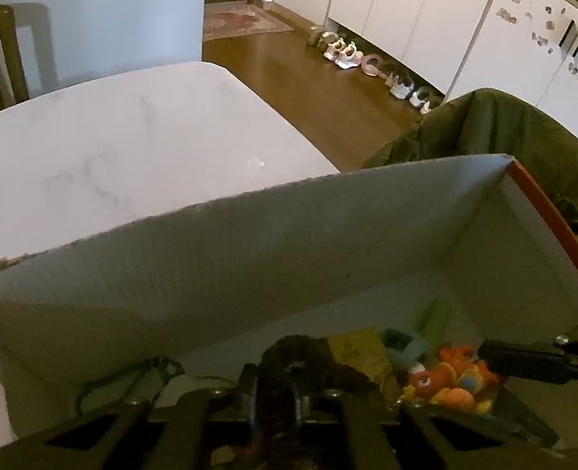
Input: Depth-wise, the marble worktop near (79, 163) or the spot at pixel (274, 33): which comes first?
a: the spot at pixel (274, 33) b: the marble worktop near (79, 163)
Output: b
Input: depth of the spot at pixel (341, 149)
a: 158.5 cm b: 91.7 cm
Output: a
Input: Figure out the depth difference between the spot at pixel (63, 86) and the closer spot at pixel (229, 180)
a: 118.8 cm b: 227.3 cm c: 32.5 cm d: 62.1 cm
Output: d
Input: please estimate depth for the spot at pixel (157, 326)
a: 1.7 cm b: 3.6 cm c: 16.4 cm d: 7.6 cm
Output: c
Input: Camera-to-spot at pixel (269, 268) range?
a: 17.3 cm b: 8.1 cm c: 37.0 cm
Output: a
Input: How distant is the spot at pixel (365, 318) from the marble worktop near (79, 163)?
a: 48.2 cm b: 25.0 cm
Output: b
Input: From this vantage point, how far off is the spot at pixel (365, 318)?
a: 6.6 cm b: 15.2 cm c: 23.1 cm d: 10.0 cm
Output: c
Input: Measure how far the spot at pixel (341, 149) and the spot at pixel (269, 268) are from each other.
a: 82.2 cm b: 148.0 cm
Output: b
